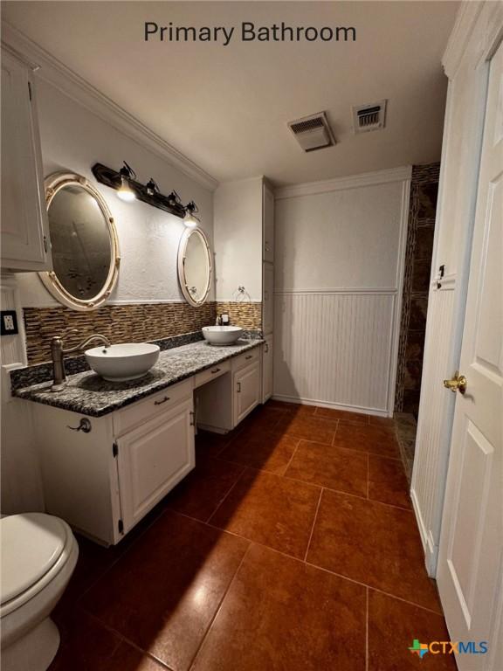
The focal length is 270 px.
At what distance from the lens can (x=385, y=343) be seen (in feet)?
8.87

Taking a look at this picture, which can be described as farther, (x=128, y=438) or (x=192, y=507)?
(x=192, y=507)

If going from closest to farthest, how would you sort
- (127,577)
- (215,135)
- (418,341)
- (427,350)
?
(127,577) → (427,350) → (215,135) → (418,341)

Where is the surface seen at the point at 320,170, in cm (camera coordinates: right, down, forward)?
(66, -156, 251)

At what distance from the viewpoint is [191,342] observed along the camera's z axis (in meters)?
2.58

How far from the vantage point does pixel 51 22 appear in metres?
1.15

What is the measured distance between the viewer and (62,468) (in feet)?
4.35

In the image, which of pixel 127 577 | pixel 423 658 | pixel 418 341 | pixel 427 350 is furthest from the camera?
pixel 418 341

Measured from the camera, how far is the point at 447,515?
108cm

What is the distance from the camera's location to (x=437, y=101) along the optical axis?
161cm

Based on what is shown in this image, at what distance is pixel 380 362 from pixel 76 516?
8.84 feet

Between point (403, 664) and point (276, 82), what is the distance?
262 centimetres

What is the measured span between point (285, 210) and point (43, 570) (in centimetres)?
317

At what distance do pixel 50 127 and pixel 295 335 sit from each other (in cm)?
254

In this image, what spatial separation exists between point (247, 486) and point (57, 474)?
1.11 metres

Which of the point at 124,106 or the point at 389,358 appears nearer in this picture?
the point at 124,106

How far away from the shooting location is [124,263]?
6.18ft

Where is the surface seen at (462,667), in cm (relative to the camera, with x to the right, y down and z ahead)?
(68, 107, 85)

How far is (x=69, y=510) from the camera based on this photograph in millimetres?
1354

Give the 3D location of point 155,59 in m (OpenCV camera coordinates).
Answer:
(-0.48, -1.38, 1.33)

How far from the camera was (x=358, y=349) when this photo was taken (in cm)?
281

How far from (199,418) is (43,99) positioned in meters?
2.36
